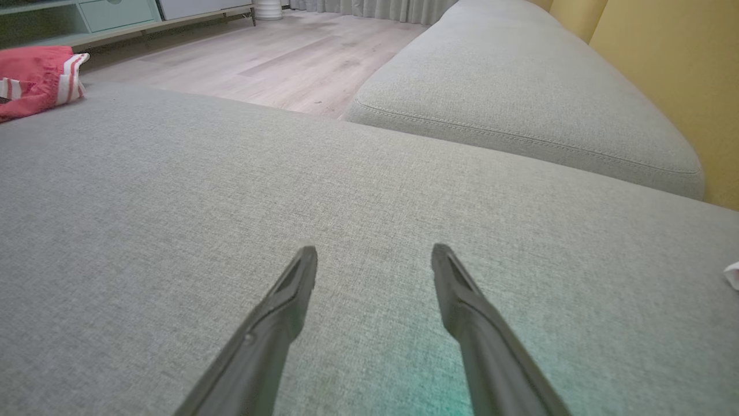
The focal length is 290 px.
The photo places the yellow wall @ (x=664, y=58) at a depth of 22.2 inches.
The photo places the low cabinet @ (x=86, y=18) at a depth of 53.7 inches.
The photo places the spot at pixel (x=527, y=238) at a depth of 6.6 inches.
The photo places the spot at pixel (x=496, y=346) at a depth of 2.6 inches.
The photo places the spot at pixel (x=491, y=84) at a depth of 17.7 inches.
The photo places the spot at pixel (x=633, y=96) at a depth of 18.8 inches.
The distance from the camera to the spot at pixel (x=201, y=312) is 4.8 inches.
